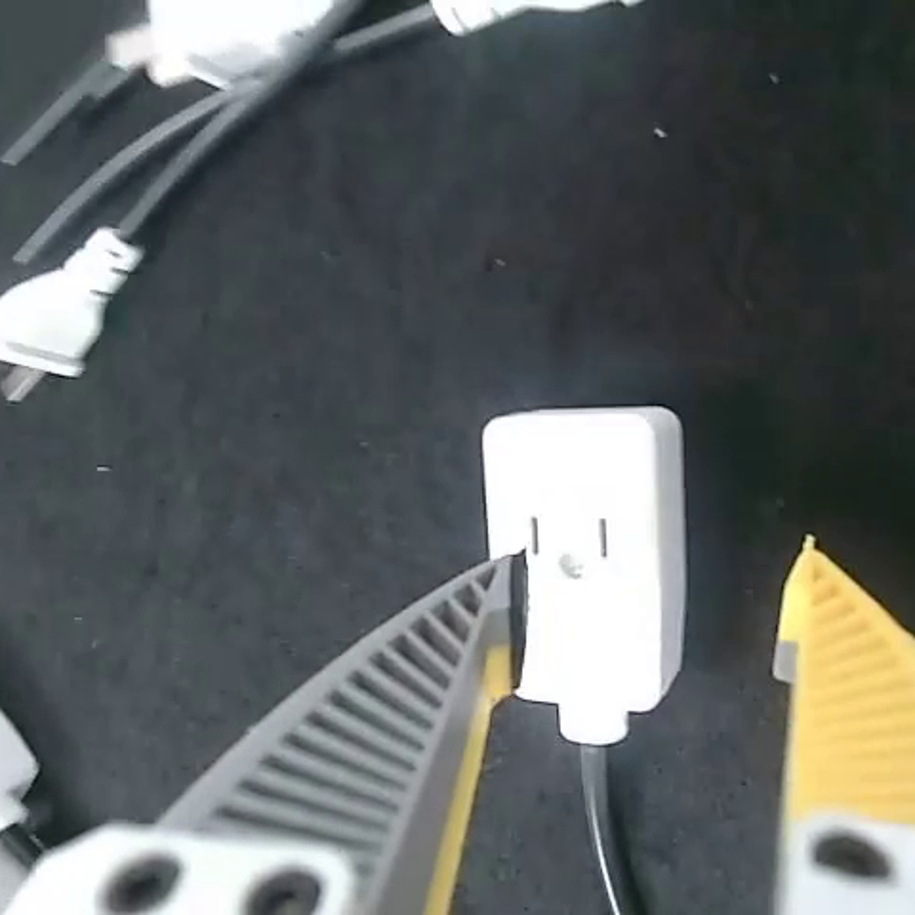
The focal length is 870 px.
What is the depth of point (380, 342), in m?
0.186
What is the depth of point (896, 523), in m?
0.144
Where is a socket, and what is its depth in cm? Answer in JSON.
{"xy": [586, 553], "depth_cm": 14.0}
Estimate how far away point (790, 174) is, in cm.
15.1
